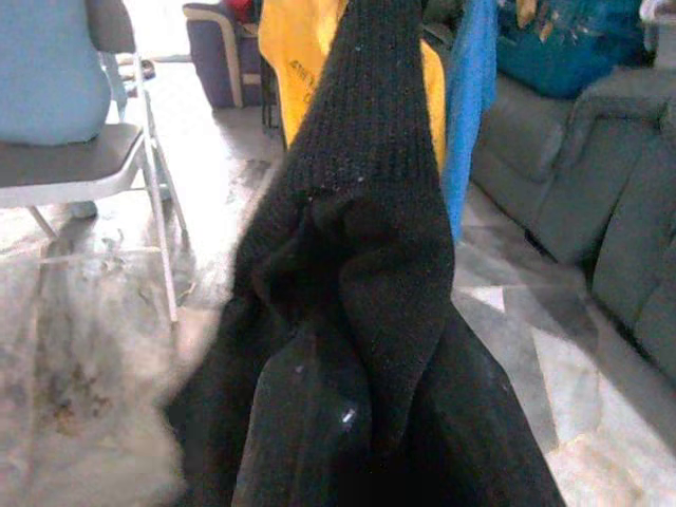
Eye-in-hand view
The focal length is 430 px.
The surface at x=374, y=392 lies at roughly 0.063 m from the camera.
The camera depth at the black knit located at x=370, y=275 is 0.067 m.
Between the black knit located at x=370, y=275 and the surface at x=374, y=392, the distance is 0.018 m.
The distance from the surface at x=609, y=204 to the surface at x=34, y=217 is 1.507 m.
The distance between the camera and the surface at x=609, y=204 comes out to 0.991 m.
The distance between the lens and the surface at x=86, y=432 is 0.824 m.
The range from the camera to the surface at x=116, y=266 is 1.160 m.
